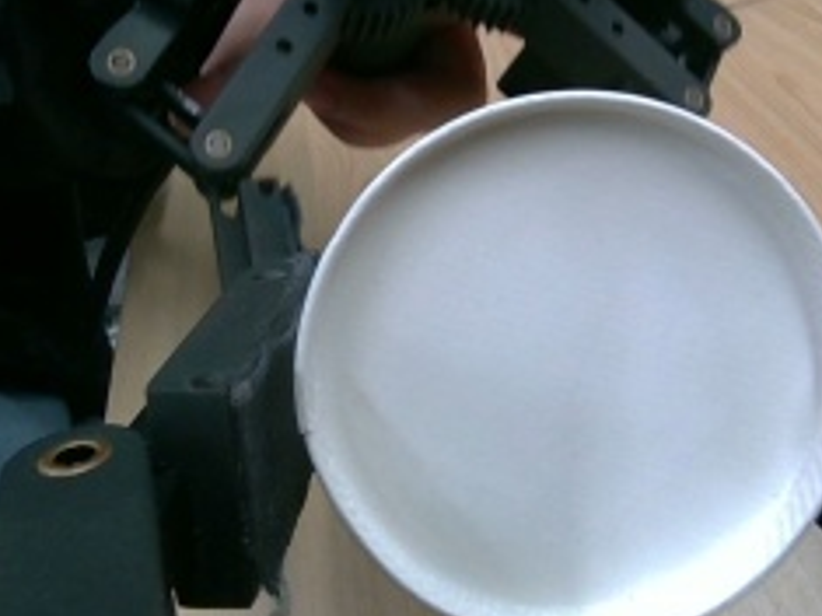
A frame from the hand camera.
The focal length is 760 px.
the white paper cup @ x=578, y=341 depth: 0.082 meters
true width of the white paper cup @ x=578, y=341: 0.057 meters
